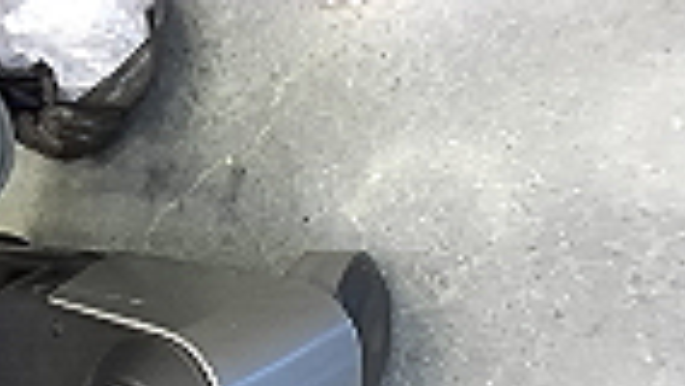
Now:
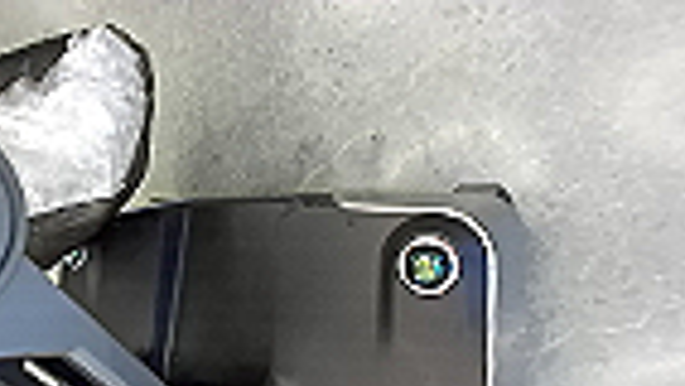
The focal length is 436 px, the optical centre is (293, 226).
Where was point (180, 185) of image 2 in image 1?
[27, 214]
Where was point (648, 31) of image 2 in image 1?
[583, 39]
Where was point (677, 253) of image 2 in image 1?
[615, 375]
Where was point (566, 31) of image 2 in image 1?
[472, 35]
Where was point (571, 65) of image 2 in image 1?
[477, 84]
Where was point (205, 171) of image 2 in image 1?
[50, 196]
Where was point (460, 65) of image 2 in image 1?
[337, 77]
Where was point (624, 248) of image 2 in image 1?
[541, 358]
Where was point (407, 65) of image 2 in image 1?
[275, 74]
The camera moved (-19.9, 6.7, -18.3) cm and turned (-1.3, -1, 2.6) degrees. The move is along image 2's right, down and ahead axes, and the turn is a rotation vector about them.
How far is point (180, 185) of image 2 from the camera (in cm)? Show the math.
Same point in image 1: (27, 214)
Lens distortion: small
Corrected for the turn = (27, 214) rotated by (1.3, 1, -2.6) degrees = (37, 216)
Disparity in x = 37 - 180 = -143 px
Pixels from centre = 37 - 293 = -256 px
Depth = (focal length · move right - pixels from centre · move ahead) / disparity = (436 · (-19.9) - (-256) · (-18.3)) / (-143) = (-8676.4 - 4684.8) / (-143) = -13361.2 / (-143) = 93.4 cm
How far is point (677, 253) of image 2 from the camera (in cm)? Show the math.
Same point in image 1: (615, 375)
Lens distortion: small
Corrected for the turn = (615, 375) rotated by (1.3, 1, -2.6) degrees = (631, 351)
Disparity in y = 351 - 253 = 98 px
Pixels from centre = 351 - 226 = 125 px
Depth = (focal length · move down - pixels from centre · move ahead) / disparity = (436 · 6.7 - 125 · (-18.3)) / 98 = (2921.2 - (-2287.5)) / 98 = 5208.7 / 98 = 53.1 cm
